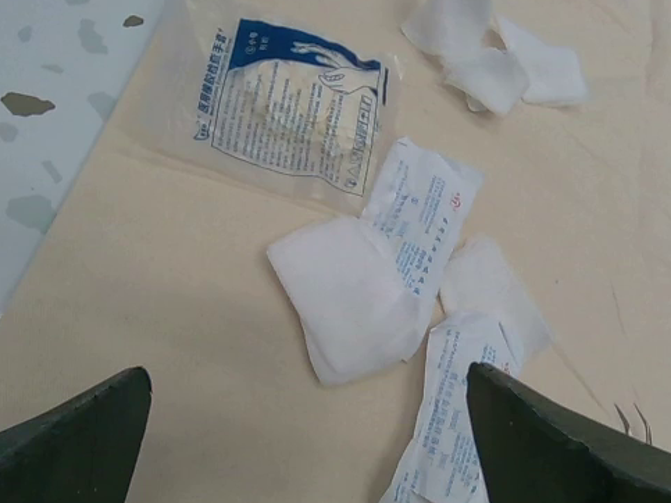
Say the beige cloth at (639, 243) is blown leftward. Does it drift toward the edge or the middle of the image?
A. the edge
B. the middle
B.
A puck slides from the beige cloth at (639, 243) horizontally toward the left border of the image. Will it go over the image's central vertical line?
A. yes
B. no
A.
